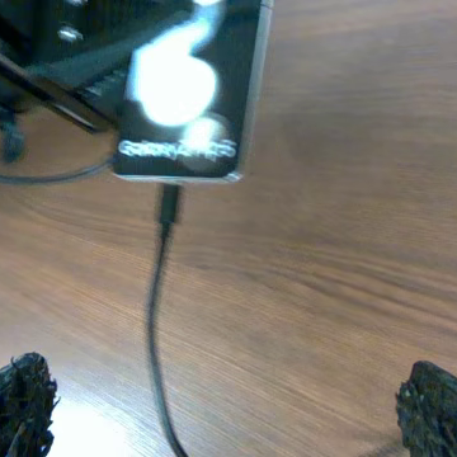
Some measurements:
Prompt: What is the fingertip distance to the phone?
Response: The phone is 146 mm away.

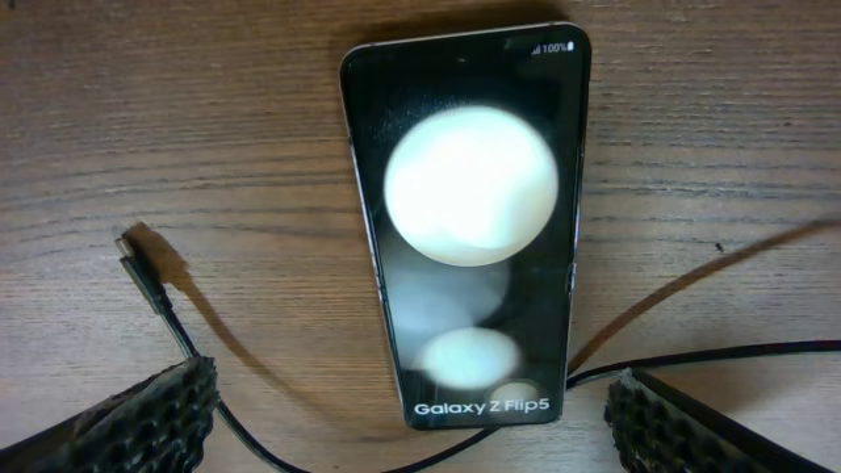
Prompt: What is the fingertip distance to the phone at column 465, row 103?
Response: The phone is 79 mm away.

